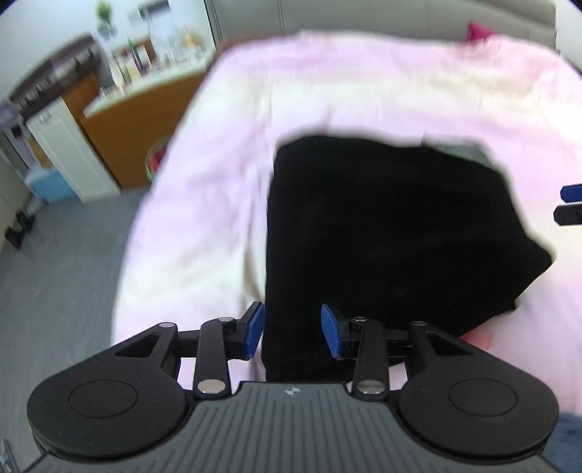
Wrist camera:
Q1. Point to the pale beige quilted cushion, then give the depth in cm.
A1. can't see any pale beige quilted cushion

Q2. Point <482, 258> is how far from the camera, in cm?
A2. 23.3 cm

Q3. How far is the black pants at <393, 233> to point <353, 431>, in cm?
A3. 23.8 cm

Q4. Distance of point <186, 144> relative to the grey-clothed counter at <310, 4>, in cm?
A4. not in view

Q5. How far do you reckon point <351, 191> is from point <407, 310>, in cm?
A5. 13.6 cm

